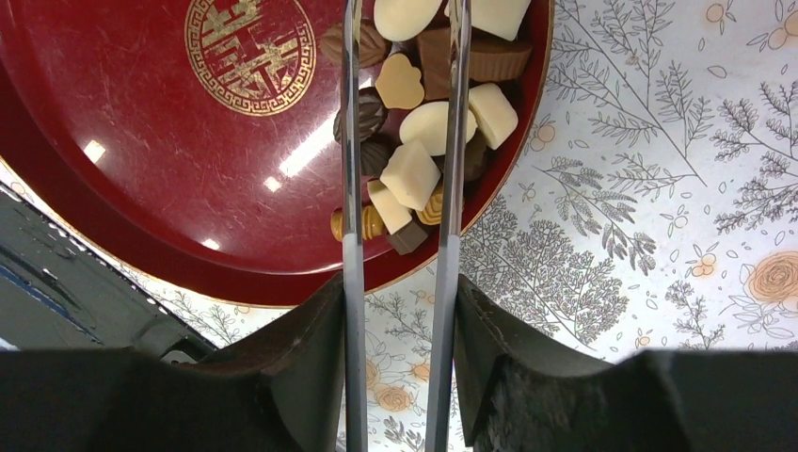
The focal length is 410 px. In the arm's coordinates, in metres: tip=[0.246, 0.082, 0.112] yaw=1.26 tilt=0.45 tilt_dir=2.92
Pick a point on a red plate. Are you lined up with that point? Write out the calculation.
Red plate: pixel (178, 154)
Spot straight below the gripper: (407, 207)
Offset right in the picture ≈ -0.139 m
Offset up in the picture ≈ 0.021 m
Picture right, in the arm's axes = (cos(yaw), sin(yaw)) = (cos(1.26), sin(1.26)) = (0.306, 0.952)
Picture up, in the arm's axes = (-sin(yaw), cos(yaw)) = (-0.952, 0.306)
Move = offset right * picture right + offset up * picture up = -0.139 * (0.306, 0.952) + 0.021 * (-0.952, 0.306) = (-0.063, -0.126) m
Target = tip + move = (0.246, 0.082) + (-0.063, -0.126) = (0.183, -0.044) m
Length of the move = sqrt((-0.063)^2 + (-0.126)^2) = 0.141 m
Lined up (within 0.02 m)? 0.141 >= 0.02, so no
